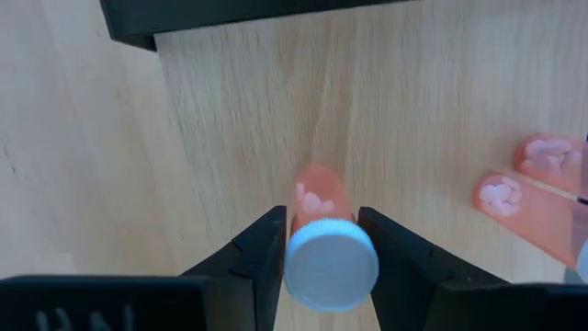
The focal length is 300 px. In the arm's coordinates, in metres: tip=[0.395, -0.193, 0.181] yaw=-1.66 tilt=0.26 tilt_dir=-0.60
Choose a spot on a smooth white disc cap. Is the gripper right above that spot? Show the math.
Smooth white disc cap: at (329, 262)
Where the gripper would land: (324, 219)
Offset right in the picture ≈ -0.005 m
Offset up in the picture ≈ -0.003 m
Picture right, in the arm's axes = (cos(yaw), sin(yaw)) = (cos(-1.66), sin(-1.66)) = (-0.089, -0.996)
Picture up, in the arm's axes = (-sin(yaw), cos(yaw)) = (0.996, -0.089)
Move = offset right × picture right + offset up × picture up = -0.005 × (-0.089, -0.996) + (-0.003) × (0.996, -0.089) = (-0.003, 0.005) m
Target = tip + move = (0.395, -0.193) + (-0.003, 0.005) = (0.392, -0.188) m
Distance to move = √((-0.003)² + 0.005²) = 0.006 m
Lined up (within 0.02 m)? 0.006 < 0.02, so yes
